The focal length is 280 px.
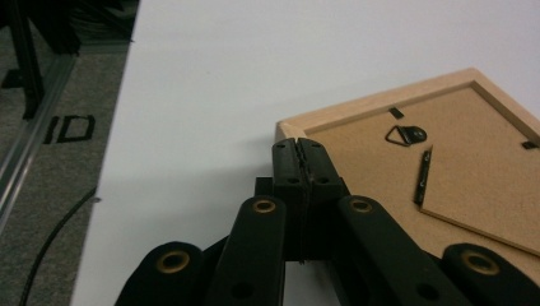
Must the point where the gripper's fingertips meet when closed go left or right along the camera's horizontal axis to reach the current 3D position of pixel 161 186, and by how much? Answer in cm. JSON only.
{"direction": "left", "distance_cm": 6.3}

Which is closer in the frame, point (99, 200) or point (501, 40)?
point (99, 200)

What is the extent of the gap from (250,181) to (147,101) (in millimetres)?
82

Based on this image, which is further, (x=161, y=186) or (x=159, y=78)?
(x=159, y=78)

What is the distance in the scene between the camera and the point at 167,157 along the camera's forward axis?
5.59 inches

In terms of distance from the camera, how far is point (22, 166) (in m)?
0.866

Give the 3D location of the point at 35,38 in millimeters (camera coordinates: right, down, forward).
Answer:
(-1013, -493, 1187)

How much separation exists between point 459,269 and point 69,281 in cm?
88.9

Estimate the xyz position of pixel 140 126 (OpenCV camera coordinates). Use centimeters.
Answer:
(-7.1, -1.4, 15.3)

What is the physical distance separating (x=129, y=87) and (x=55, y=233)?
2.646 ft

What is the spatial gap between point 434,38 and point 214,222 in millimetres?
216

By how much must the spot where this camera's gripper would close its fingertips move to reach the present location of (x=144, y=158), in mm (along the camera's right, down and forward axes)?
(-74, -3, 29)

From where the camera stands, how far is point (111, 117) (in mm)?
991

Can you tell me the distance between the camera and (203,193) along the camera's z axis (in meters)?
0.132

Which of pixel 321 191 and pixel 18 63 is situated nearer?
pixel 321 191

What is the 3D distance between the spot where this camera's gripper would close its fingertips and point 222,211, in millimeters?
41

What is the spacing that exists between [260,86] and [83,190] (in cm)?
87.2

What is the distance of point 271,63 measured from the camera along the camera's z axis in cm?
18.8

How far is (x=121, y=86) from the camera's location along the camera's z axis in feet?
0.560

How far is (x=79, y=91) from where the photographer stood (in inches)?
41.71

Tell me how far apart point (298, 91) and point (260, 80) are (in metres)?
0.026

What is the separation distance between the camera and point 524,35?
22.4 cm

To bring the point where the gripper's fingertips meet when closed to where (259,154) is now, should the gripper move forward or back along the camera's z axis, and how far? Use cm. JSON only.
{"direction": "forward", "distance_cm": 3.3}

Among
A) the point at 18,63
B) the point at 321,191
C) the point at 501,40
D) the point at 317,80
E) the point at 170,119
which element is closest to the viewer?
the point at 321,191

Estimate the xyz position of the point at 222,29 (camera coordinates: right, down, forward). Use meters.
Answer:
(-0.035, -0.092, 0.207)

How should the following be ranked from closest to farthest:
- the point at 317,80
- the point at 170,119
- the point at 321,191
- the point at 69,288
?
the point at 321,191
the point at 170,119
the point at 317,80
the point at 69,288

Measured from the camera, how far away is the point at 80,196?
2.677ft
